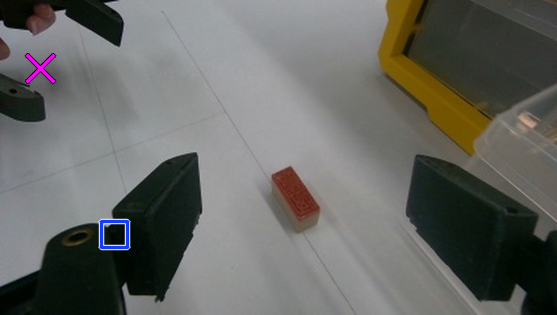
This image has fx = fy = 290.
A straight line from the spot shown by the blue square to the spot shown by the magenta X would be 30.4 centimetres long.
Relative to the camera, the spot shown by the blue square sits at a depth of 6.5 centimetres.
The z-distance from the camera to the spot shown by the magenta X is 27.6 centimetres.
